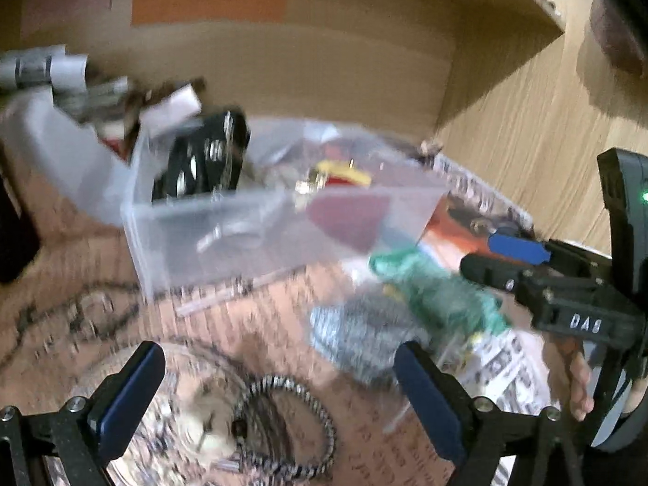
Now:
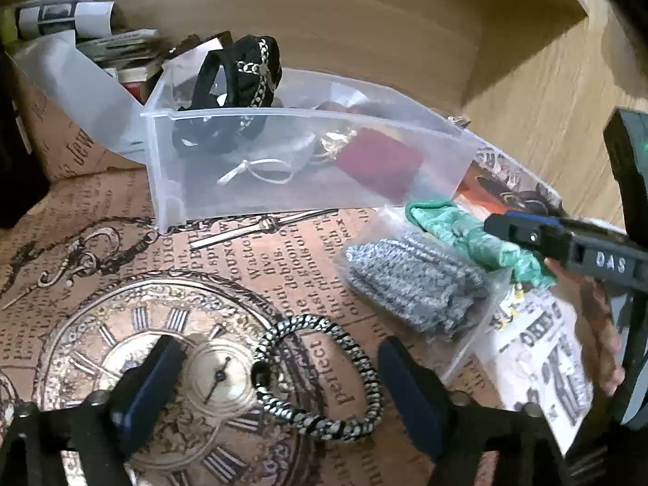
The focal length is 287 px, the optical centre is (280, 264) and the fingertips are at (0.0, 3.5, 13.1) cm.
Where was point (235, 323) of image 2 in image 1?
[217, 383]
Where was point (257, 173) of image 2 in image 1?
[230, 241]
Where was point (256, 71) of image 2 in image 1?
[221, 157]
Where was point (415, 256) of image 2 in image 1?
[369, 320]
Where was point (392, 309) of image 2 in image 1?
[346, 370]
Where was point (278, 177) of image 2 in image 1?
[250, 242]
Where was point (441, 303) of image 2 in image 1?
[389, 364]
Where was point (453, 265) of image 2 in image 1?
[402, 328]
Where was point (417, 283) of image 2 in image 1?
[368, 346]
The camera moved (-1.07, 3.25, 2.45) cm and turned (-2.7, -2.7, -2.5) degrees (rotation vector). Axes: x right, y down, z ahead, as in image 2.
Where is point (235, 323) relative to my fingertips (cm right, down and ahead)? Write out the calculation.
In image 1: (217, 383)
Lens distortion: too large to triangulate
Estimated depth ≈ 13.3 cm
Right of the camera = (x − centre x) × depth ÷ focal length = (235 − 280) × 13.3 ÷ 287 = -2.1 cm
Down from the camera = (y − centre y) × depth ÷ focal length = (323 − 264) × 13.3 ÷ 287 = 2.7 cm
Offset = (right, down, depth) − fingertips = (-2.1, 2.7, 13.3) − (0.0, 3.5, 13.1) = (-2.1, -0.8, 0.2) cm
If I closed now, would that point be between the fingertips? maybe
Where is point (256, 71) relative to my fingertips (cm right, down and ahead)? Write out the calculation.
In image 1: (221, 157)
Lens distortion: too large to triangulate
Estimated depth ≈ 13.7 cm
Right of the camera ≈ -1.4 cm
Down from the camera ≈ -11.0 cm
Offset = (right, down, depth) − fingertips = (-1.4, -11.0, 13.7) − (0.0, 3.5, 13.1) = (-1.4, -14.5, 0.6) cm
If I closed now, would that point be between the fingertips? no
